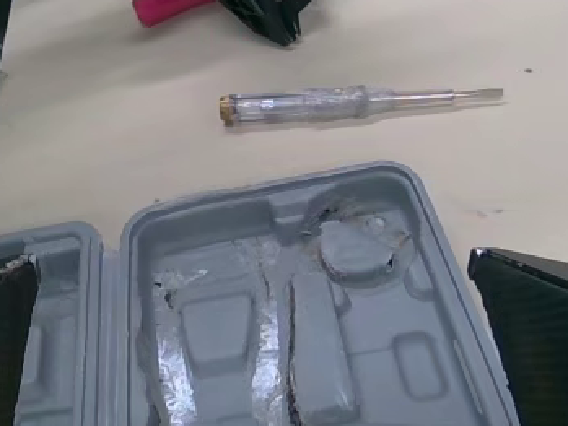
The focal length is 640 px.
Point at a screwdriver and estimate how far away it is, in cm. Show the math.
Pixel: (314, 104)
Opposite edges: (220, 112), (502, 91)
Size in pixels = √((502 - 220)² + (112 - 91)²) = 283 px
True size ≈ 13.0 cm
Distance = focal length × true size / size in pixels = 640 × 13.0 / 283 = 29.4 cm
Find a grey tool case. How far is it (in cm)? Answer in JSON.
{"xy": [264, 408], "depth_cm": 21.1}
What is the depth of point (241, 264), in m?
0.250
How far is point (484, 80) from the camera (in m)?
0.300
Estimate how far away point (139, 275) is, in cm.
25.3
